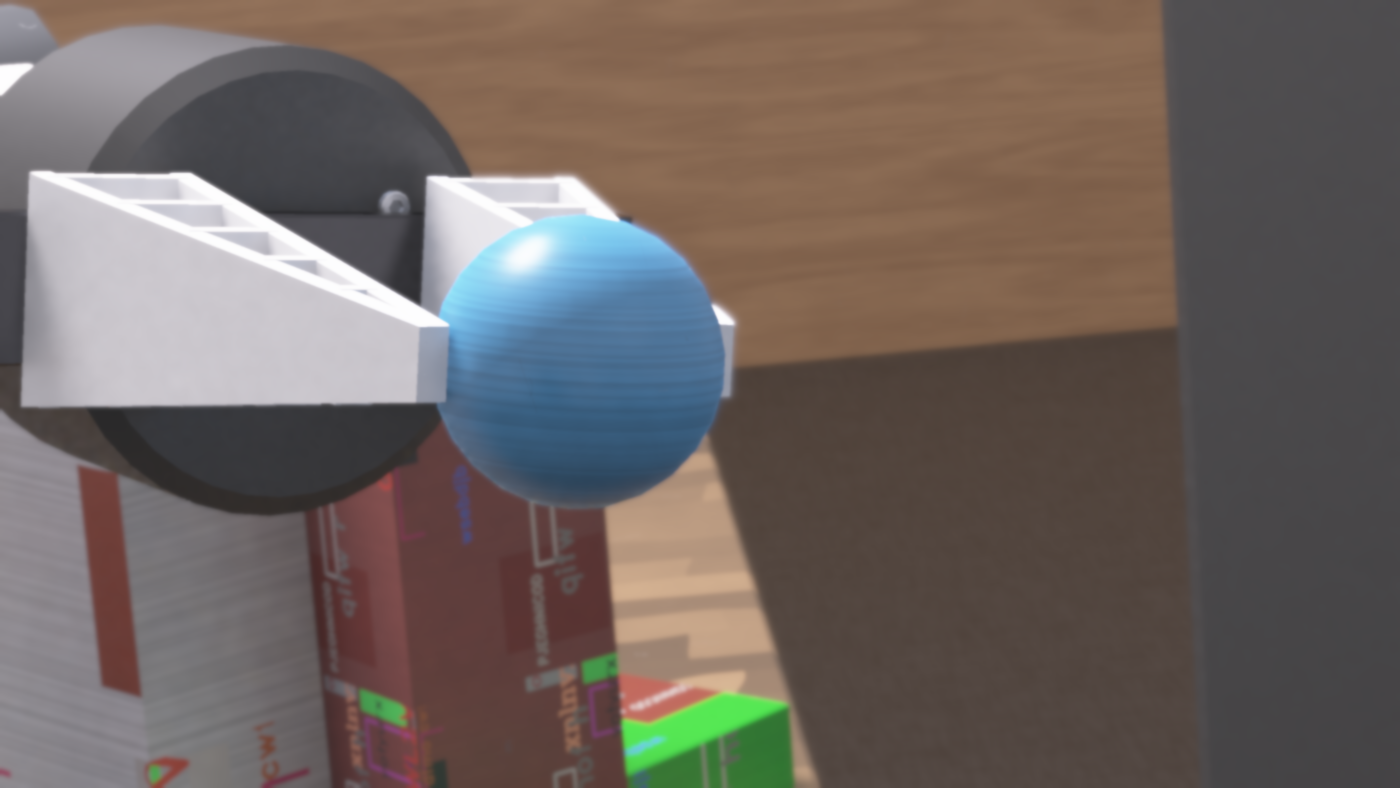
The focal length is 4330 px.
Question: Tell me: the surface at 202,373 or the surface at 255,536, which is nearer the camera?
Answer: the surface at 202,373

Question: Tell me: the surface at 324,43 or the ball seen at 580,362, which is nearer the camera?
Answer: the ball seen at 580,362

Question: camera to the surface at 263,610 distance pls
(in inches)
Answer: about 43.4 in

